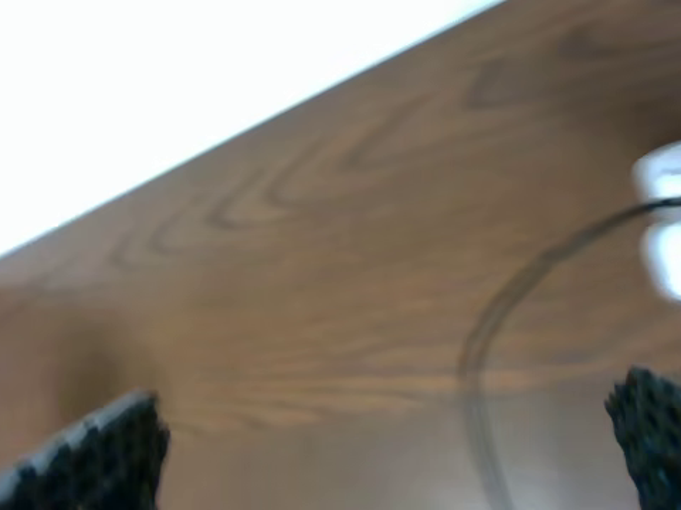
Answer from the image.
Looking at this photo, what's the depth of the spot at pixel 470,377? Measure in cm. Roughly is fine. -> 36
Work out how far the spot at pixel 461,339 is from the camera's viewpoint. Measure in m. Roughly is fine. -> 0.37
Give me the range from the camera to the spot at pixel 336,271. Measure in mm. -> 454
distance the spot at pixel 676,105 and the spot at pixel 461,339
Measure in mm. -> 240
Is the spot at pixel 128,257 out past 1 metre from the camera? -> no
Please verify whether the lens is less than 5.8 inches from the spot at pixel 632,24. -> no
